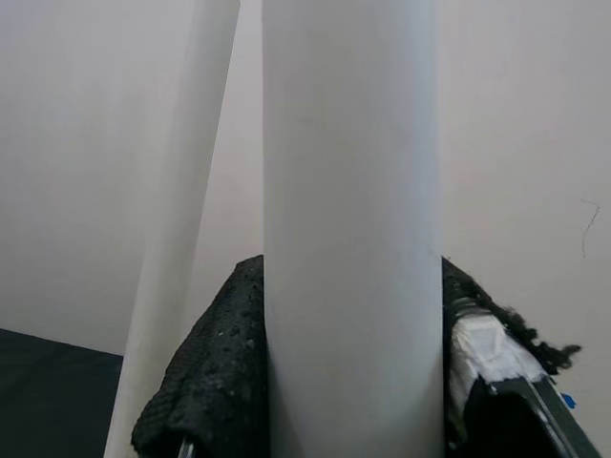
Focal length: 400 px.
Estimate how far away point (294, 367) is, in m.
0.063
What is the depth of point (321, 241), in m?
0.060
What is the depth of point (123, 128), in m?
0.517
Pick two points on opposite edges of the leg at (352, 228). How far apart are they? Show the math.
True span: about 2.8 cm
Endpoints: (264, 231), (436, 227)
Span in pixels = sqrt((436 - 264)^2 + (231 - 227)^2) = 172 px
